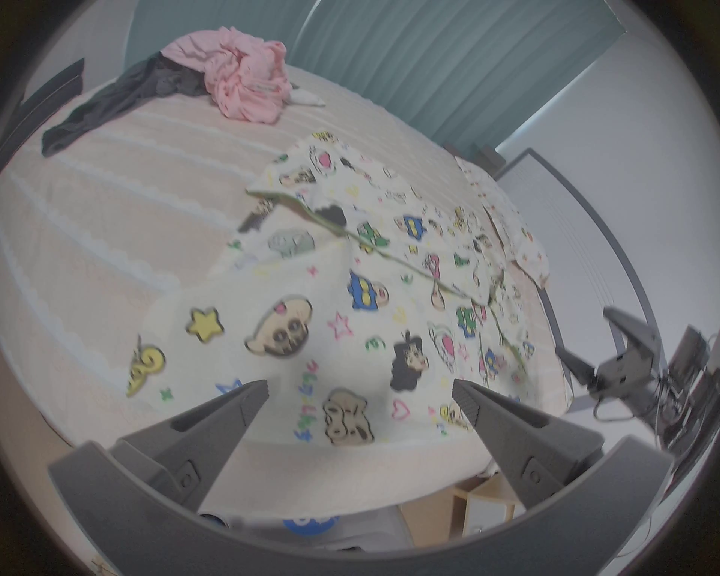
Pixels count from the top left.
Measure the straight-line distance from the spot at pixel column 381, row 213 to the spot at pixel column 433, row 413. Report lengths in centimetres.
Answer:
Approx. 26.6 cm
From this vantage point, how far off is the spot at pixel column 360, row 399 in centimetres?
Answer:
Approx. 14.5 cm
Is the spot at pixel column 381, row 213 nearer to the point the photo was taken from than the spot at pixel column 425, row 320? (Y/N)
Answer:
N
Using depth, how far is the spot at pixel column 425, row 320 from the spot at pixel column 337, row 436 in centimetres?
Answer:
Approx. 16.1 cm
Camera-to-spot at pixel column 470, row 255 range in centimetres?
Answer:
Approx. 35.4 cm
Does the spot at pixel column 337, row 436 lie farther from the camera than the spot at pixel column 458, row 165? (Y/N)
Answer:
N
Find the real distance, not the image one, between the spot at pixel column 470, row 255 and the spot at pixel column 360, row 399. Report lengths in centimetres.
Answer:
Approx. 34.1 cm
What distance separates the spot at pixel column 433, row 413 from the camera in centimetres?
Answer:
Approx. 17.3 cm
